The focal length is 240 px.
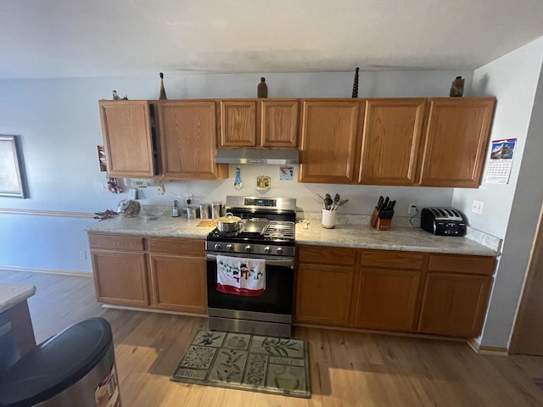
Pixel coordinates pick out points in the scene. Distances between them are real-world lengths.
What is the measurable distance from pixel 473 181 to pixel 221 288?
245cm

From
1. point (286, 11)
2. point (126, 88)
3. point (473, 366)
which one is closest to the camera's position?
point (286, 11)

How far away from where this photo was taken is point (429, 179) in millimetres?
2193

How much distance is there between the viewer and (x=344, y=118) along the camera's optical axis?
7.12 ft

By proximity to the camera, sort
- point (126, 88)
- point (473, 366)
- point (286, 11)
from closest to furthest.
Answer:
point (286, 11)
point (473, 366)
point (126, 88)

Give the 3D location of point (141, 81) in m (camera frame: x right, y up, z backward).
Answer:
(-1.44, 1.35, -2.65)

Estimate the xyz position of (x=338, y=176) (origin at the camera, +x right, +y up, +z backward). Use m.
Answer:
(0.65, 0.26, -2.29)

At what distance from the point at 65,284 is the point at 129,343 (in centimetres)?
162

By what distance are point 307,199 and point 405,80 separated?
59.1 inches

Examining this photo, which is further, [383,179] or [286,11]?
[383,179]

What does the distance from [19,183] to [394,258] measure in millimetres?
4420

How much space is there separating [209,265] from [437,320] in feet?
6.73

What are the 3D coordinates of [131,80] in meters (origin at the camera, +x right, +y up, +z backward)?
(-1.56, 1.38, -2.66)

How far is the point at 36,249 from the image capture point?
126 inches

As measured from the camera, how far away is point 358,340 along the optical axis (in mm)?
2184

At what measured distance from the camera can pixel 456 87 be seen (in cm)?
211

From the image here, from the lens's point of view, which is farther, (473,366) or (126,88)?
(126,88)

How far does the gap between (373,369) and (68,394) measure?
6.43ft

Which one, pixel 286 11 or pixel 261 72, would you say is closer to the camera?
pixel 286 11

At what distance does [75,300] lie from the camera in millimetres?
2666

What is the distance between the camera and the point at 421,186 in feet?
7.69

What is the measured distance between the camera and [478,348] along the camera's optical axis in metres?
2.06

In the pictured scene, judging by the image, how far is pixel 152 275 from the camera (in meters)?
2.32
